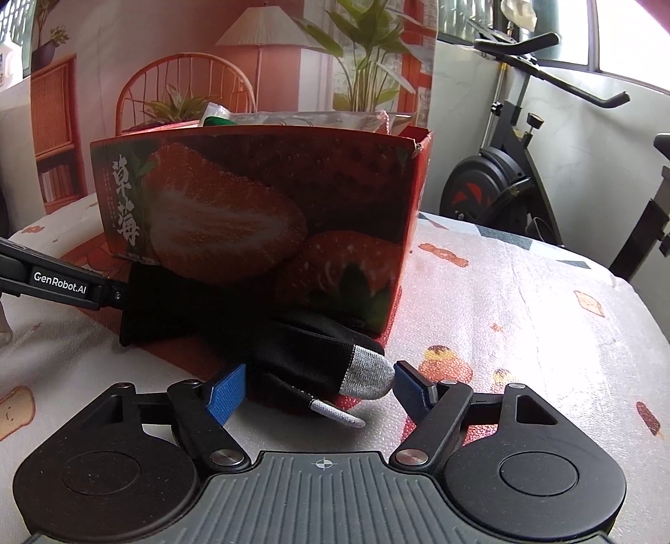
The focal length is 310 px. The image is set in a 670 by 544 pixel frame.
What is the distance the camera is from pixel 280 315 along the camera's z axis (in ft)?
0.493

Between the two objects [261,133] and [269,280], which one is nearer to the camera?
[261,133]

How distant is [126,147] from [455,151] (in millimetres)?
1324

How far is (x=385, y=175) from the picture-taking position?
0.157 metres

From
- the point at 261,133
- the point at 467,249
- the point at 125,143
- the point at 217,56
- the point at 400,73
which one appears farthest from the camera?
the point at 400,73

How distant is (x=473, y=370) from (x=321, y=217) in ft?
0.463

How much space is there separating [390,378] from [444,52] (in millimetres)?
1384

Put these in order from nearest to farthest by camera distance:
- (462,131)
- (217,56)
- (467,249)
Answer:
(467,249)
(217,56)
(462,131)

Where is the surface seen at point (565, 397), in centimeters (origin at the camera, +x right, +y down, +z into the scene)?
(17.4, 7.4, 16.1)

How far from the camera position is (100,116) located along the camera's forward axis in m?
0.622

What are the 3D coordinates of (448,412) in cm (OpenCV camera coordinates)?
(3.5, 3.3, 7.6)

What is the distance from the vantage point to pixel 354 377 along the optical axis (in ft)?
0.432

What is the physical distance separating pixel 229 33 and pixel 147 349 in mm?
827

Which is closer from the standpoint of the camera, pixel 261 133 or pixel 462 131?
pixel 261 133

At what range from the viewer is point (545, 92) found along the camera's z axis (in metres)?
0.782

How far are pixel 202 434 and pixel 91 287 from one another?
122 mm

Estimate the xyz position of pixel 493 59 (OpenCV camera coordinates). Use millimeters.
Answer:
(764, -1026, 923)

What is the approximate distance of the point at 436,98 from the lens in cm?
104.2

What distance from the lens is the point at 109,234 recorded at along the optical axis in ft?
0.922

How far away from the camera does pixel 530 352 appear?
7.92 inches

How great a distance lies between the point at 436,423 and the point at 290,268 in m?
0.158

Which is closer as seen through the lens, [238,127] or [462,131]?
[238,127]

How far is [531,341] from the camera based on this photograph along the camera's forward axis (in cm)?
21.2
